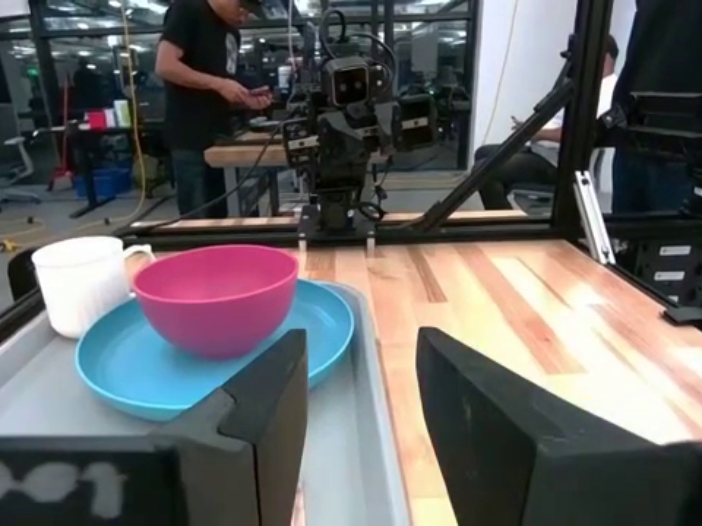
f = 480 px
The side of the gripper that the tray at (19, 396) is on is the left.
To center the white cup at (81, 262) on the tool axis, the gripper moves 256 millimetres left and 102 millimetres down.
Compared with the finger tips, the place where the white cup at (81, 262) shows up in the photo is higher.
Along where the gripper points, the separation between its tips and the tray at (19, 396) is 271 millimetres.
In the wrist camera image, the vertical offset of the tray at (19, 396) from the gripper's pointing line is 207 millimetres down.
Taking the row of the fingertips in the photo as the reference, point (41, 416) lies below it.
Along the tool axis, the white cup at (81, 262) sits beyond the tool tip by 350 millimetres.
